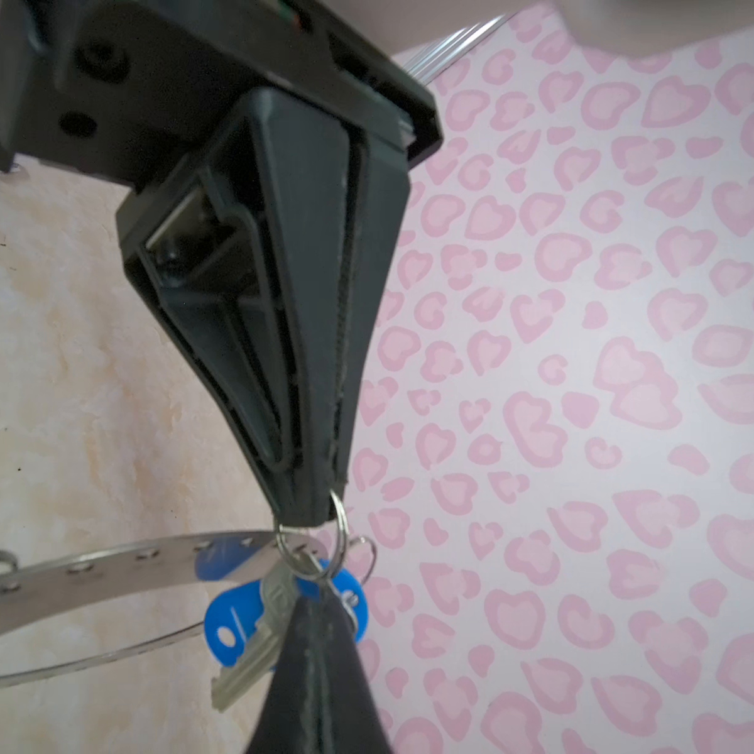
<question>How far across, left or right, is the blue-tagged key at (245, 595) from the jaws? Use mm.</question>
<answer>17 mm to the left</answer>
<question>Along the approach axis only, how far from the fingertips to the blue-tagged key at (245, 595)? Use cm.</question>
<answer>1.4 cm</answer>
